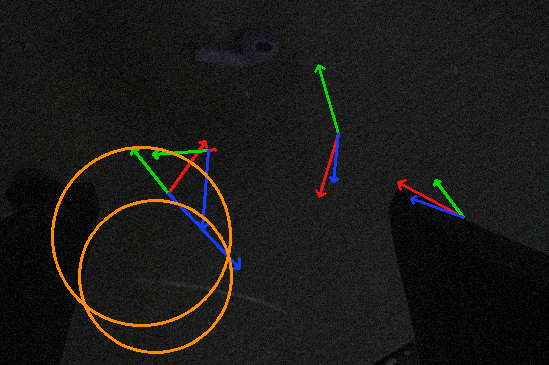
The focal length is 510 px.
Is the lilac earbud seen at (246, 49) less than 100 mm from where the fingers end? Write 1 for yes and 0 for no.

1

